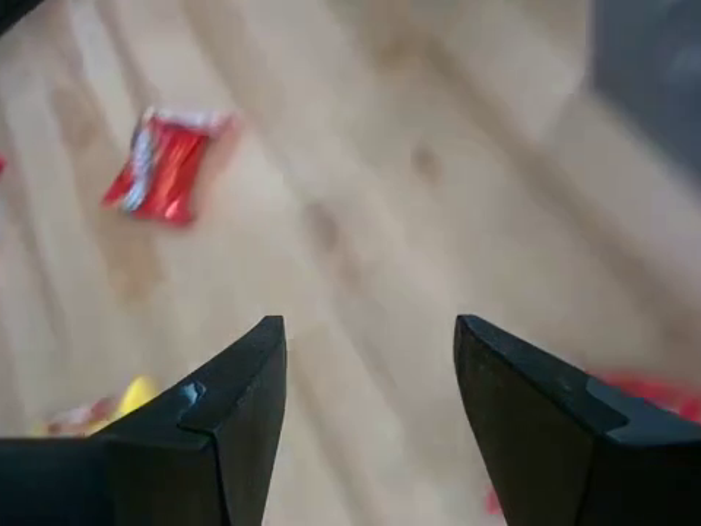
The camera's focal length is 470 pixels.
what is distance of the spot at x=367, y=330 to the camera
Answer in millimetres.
250 millimetres
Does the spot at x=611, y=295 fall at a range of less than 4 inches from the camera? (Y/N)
N
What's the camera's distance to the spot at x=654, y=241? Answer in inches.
8.6 inches
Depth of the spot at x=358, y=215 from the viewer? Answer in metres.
0.269 metres
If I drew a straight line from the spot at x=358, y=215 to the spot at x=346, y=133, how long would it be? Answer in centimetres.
5.4 centimetres
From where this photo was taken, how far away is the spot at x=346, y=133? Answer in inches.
11.3 inches
